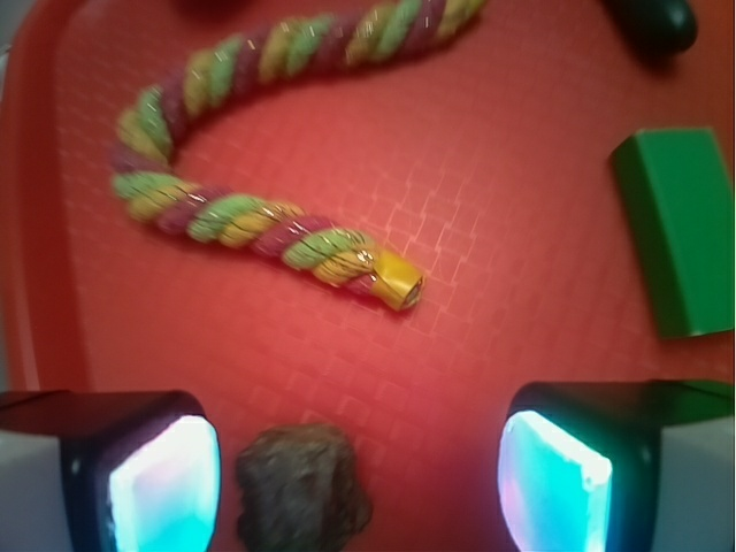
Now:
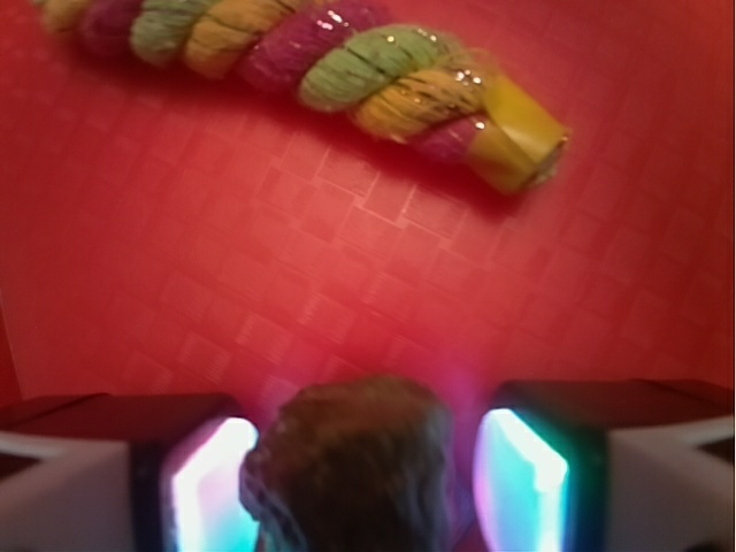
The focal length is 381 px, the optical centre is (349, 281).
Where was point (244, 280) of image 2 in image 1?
[253, 364]
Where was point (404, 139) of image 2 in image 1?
[337, 285]
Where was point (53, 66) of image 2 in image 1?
[131, 233]
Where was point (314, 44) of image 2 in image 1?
[288, 239]
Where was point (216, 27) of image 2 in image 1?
[237, 229]
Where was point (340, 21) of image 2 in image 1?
[302, 228]
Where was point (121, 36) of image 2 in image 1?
[182, 229]
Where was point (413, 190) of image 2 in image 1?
[349, 308]
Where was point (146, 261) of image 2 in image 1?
[194, 355]
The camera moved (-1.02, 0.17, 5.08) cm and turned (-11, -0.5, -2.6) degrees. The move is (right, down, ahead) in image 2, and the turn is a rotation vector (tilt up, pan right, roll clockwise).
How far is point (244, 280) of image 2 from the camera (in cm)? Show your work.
Match in image 1: (253, 364)
Lens distortion: small
Without the rotation = (253, 364) rotated by (11, 0.5, 2.6) degrees = (257, 285)
Disparity in x = 257 - 244 = 13 px
Pixels from centre = 257 - 349 = -92 px
Depth = (focal length * move right - pixels from centre * move ahead) / disparity = (381 * (-1.02) - (-92) * 5.08) / 13 = (-388.62 - (-467.36)) / 13 = 78.74 / 13 = 6.1 cm
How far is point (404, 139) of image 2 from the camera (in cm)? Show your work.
Match in image 1: (337, 285)
Lens distortion: small
Without the rotation = (337, 285) rotated by (11, 0.5, 2.6) degrees = (342, 211)
Disparity in y = 211 - 139 = 72 px
Pixels from centre = 211 - 281 = -70 px
Depth = (focal length * move down - pixels from centre * move ahead) / disparity = (381 * 0.17 - (-70) * 5.08) / 72 = (64.77 - (-355.6)) / 72 = 420.37 / 72 = 5.8 cm
